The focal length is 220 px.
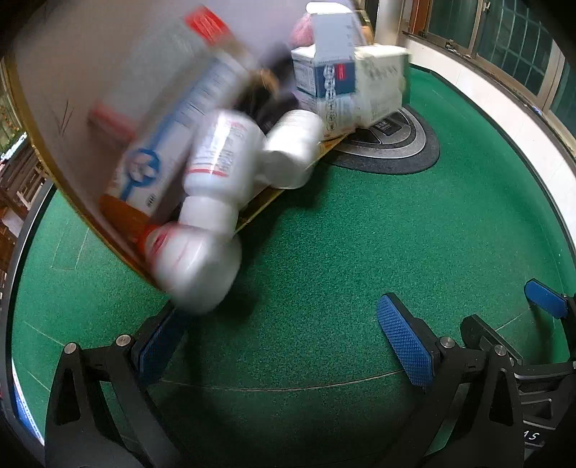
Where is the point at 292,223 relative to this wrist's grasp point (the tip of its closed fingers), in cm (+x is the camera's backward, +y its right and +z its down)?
(-1.3, 0.5, -4.2)

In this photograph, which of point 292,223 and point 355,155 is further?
point 355,155

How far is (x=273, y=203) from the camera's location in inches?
6.01

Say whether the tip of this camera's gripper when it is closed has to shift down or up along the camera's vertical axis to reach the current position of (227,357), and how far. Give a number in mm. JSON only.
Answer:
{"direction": "down", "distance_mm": 29}

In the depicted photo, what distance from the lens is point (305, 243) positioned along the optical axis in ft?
0.447

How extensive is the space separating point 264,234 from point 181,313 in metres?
0.071

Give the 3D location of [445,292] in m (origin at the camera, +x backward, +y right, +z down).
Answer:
(-0.113, 0.104, 0.037)

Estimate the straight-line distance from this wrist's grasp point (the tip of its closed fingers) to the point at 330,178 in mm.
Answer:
93

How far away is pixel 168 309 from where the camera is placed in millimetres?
85

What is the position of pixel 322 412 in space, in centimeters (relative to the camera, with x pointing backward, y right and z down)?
(-8.3, 1.8, 8.8)

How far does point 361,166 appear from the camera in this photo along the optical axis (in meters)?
0.174

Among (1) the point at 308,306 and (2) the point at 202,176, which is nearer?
(2) the point at 202,176

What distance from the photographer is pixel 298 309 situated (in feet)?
0.378

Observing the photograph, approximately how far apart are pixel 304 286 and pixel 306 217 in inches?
1.85

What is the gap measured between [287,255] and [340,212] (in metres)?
0.049

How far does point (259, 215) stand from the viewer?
0.147 meters

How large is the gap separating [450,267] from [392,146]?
0.441 ft

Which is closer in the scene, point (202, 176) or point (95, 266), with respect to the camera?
point (202, 176)

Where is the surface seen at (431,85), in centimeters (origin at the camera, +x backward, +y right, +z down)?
(-35.7, 35.6, -36.3)

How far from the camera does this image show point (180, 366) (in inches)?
3.77

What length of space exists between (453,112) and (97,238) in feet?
1.797

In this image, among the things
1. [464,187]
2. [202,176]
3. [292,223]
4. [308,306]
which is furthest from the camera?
[464,187]

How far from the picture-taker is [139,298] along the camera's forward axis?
4.51 inches

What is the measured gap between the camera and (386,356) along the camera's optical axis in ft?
0.320

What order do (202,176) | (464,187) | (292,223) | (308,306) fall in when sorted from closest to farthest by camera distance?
(202,176), (308,306), (292,223), (464,187)

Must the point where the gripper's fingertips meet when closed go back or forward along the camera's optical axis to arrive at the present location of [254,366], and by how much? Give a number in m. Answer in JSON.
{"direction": "back", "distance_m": 0.032}

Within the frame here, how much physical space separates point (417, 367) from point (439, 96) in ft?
1.686
